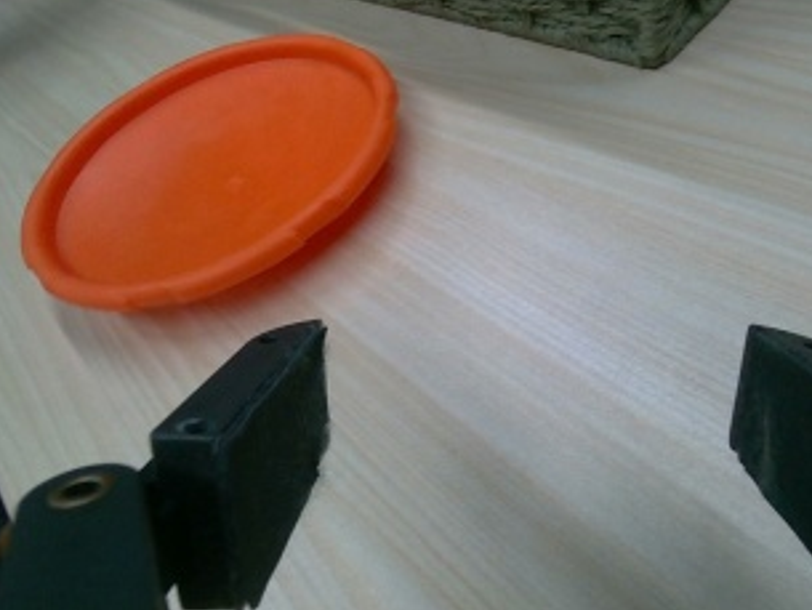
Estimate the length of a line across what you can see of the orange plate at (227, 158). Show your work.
True size ≈ 14.7 cm
Opposite edges: (30, 263), (392, 82)
Size in pixels = √((392 - 30)² + (263 - 82)²) = 405 px
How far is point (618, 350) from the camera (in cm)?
15.1
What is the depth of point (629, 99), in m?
0.205
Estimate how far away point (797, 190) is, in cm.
16.4
